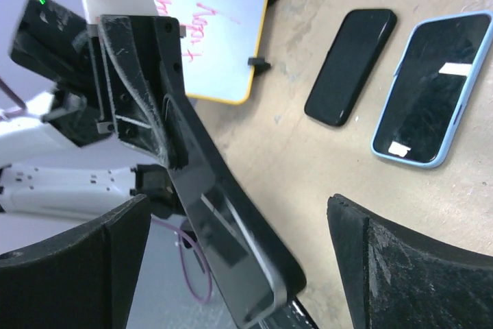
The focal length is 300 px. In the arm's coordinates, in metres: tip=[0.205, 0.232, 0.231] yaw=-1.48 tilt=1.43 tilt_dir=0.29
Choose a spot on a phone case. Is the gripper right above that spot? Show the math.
Phone case: pixel (489, 34)
Going straight down, the gripper lands at: (245, 201)
Offset right in the picture ~ 0.094 m
Offset up in the picture ~ 0.168 m
Picture right, in the arm's axes = (cos(yaw), sin(yaw)) = (cos(-1.48), sin(-1.48)) = (0.091, -0.996)
Picture up, in the arm's axes = (-sin(yaw), cos(yaw)) = (0.996, 0.091)
Move = offset right * picture right + offset up * picture up = 0.094 * (0.091, -0.996) + 0.168 * (0.996, 0.091) = (0.176, -0.078) m
Target = tip + move = (0.205, 0.232) + (0.176, -0.078) = (0.381, 0.154) m
Length of the move = sqrt(0.176**2 + (-0.078)**2) = 0.193 m
Lined up (within 0.02 m)? 0.193 >= 0.02, so no
